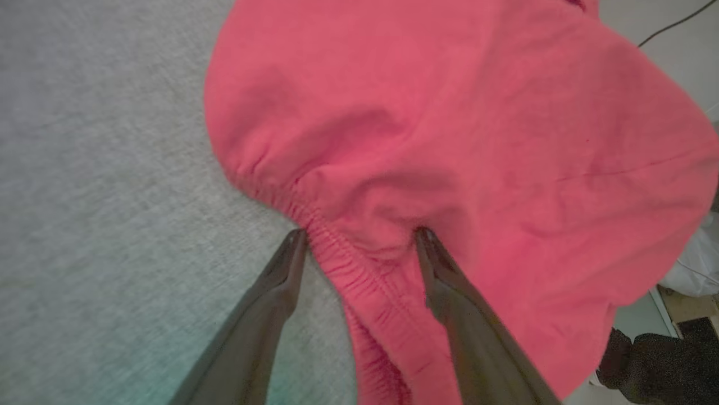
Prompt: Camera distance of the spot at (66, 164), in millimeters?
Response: 91 mm

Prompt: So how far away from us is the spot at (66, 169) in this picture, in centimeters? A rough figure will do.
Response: 9 cm

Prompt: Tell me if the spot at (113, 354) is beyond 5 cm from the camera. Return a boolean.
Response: True

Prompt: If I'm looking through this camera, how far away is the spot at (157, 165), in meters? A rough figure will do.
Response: 0.10 m

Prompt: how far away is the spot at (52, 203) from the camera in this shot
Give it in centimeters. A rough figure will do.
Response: 9 cm

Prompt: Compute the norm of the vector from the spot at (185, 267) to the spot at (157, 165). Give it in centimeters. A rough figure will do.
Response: 4 cm

